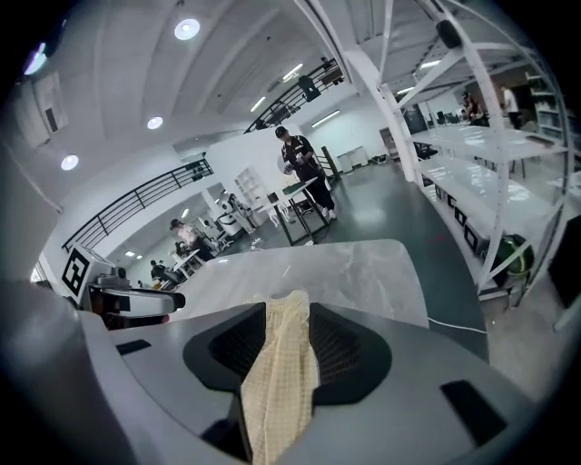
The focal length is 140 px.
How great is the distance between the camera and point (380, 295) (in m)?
0.155

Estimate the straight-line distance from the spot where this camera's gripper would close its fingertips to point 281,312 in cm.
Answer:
12.3

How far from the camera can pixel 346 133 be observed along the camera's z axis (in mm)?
4045

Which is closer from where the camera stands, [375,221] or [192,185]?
[375,221]

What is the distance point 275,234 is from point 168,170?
488.7cm

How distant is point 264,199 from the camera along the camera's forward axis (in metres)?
4.381

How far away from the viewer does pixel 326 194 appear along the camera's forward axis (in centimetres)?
201.4

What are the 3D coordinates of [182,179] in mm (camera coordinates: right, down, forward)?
(-3987, -2188, 4263)

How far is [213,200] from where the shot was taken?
4908 millimetres

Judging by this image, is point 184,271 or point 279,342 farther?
point 184,271

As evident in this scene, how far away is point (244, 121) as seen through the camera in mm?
6120

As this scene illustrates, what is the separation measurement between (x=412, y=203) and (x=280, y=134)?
1.966 m

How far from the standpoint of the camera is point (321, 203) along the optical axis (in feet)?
6.930

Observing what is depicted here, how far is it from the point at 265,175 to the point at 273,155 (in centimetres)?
66.9

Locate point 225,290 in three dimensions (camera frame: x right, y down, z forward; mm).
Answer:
(-198, 175, 410)

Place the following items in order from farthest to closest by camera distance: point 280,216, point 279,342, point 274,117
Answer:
point 274,117 → point 280,216 → point 279,342

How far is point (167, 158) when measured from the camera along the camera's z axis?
3824mm

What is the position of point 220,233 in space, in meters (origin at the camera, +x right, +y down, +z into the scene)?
(-2.356, -0.094, 4.594)

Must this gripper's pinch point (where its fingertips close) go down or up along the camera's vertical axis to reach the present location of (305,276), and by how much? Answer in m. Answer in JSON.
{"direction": "down", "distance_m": 0.030}

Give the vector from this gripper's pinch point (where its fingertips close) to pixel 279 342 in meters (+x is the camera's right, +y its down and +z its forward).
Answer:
(-0.003, 0.095, 0.056)

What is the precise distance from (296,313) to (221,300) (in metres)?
0.288

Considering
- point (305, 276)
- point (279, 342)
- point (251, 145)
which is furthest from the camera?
point (251, 145)

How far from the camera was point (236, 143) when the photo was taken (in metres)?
3.721

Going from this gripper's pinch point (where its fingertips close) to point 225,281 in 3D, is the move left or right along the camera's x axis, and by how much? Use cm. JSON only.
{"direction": "left", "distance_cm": 21.5}

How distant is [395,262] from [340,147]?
5749 millimetres

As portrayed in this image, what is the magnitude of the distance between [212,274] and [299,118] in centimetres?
512.1
